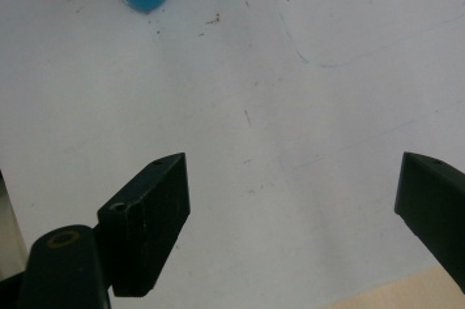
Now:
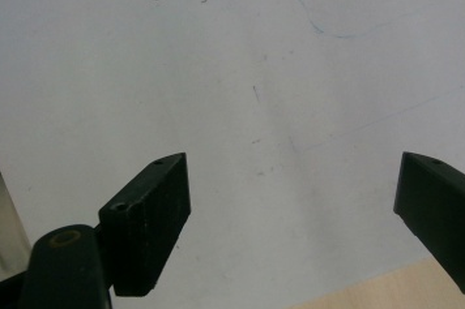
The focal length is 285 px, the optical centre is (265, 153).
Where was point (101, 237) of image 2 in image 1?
on the gripper
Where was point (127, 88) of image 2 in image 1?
[129, 111]
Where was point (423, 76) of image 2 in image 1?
[402, 101]
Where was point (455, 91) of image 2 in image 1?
[431, 116]
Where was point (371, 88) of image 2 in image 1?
[354, 112]
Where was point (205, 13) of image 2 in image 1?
[202, 45]
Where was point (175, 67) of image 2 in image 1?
[174, 92]
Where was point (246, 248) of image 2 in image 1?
[236, 263]
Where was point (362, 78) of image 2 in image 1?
[345, 103]
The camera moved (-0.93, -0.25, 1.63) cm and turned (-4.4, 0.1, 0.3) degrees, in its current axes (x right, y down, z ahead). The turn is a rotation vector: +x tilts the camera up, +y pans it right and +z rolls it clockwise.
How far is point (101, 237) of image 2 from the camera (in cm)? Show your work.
Same point in image 1: it moves with the camera, so can't triangulate
Estimated depth ≈ 6.8 cm
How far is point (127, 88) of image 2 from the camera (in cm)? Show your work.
Same point in image 1: (129, 111)
Lens distortion: small
Corrected for the turn = (129, 111) rotated by (4.4, -0.1, -0.3) degrees = (126, 89)
Shift in x = 126 - 127 = -1 px, too small to triangulate
Estimated depth ≈ 24.3 cm
